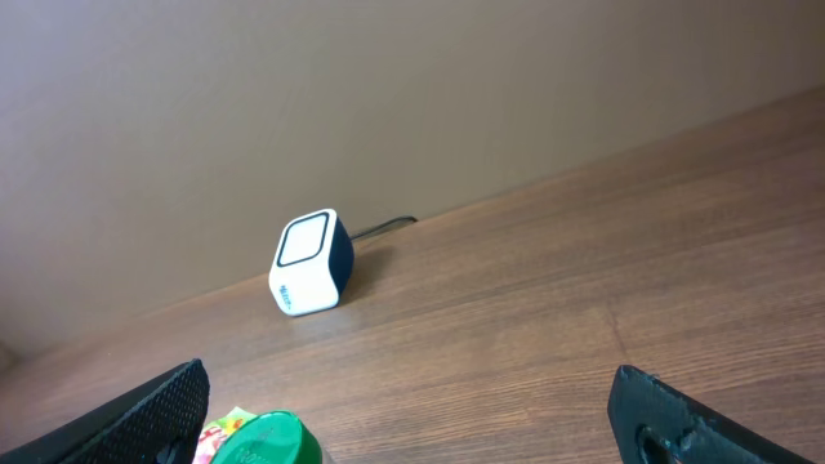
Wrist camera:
The horizontal offset in the image from the tool tip to the scanner at pixel (310,262) is 12.3cm left.
Looking down the gripper's axis, the fingertips are behind the scanner at pixel (310,262) by 37.7cm.
